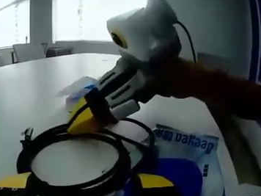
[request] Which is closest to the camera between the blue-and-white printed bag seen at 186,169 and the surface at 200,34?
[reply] blue-and-white printed bag seen at 186,169
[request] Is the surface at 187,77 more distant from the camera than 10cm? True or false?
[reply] True.
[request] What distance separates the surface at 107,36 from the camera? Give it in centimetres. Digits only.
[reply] 231.4
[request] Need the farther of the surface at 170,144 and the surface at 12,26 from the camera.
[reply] surface at 12,26
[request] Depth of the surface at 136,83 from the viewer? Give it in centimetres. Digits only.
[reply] 19.1
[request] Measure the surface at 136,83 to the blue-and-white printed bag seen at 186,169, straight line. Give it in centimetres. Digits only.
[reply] 11.7
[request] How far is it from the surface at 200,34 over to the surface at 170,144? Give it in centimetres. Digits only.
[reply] 216.3
